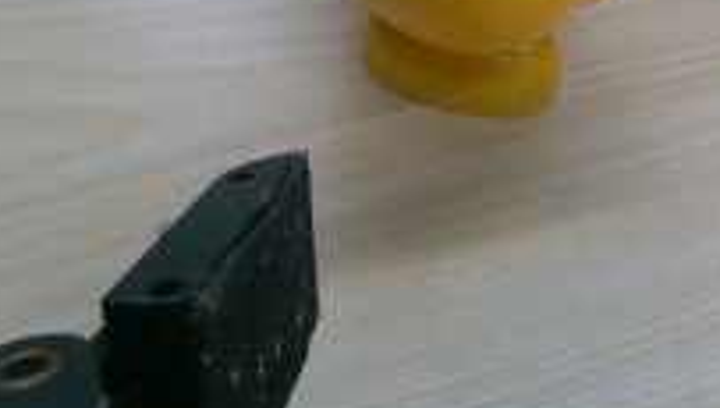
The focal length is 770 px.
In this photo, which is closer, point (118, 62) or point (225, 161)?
point (225, 161)

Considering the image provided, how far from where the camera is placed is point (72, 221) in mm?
169

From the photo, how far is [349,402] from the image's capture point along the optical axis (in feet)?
0.474

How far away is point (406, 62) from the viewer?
0.592 feet

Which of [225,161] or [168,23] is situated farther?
[168,23]

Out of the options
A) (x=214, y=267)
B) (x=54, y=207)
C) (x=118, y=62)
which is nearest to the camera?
(x=214, y=267)

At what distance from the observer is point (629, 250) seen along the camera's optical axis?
6.42 inches

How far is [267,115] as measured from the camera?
188 mm

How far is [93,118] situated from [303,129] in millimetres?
47

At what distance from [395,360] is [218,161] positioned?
0.062m

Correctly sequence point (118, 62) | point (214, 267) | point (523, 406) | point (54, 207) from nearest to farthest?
1. point (214, 267)
2. point (523, 406)
3. point (54, 207)
4. point (118, 62)

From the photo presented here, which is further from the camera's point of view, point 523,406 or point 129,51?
point 129,51

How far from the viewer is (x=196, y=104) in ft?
0.623

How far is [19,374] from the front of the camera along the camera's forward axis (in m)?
0.071

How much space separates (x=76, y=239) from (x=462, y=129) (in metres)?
0.086

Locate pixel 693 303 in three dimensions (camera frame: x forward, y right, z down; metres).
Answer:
(0.155, 0.070, 0.021)

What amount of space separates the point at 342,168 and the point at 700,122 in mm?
92

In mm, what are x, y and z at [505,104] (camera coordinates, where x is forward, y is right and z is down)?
(183, 35, -24)

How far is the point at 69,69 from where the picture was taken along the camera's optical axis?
0.647ft

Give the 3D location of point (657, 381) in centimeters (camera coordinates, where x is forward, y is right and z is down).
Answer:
(14.5, 5.8, 3.5)

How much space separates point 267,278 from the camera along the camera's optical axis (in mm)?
86

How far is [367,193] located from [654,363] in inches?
2.77
